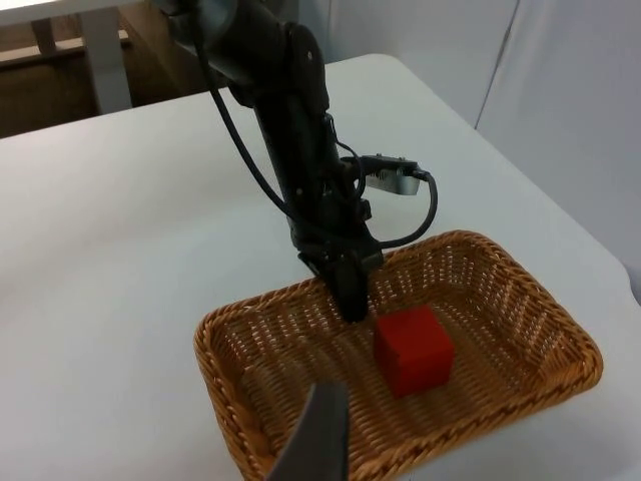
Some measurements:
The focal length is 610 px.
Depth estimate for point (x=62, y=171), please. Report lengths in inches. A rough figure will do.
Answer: The camera sees point (x=62, y=171) at a depth of 27 inches.
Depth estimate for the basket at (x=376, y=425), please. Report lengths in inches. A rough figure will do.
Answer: The camera sees the basket at (x=376, y=425) at a depth of 20 inches.
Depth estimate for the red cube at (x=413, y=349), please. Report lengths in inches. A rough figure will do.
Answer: The camera sees the red cube at (x=413, y=349) at a depth of 20 inches.
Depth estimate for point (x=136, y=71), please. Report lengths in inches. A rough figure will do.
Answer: The camera sees point (x=136, y=71) at a depth of 83 inches.
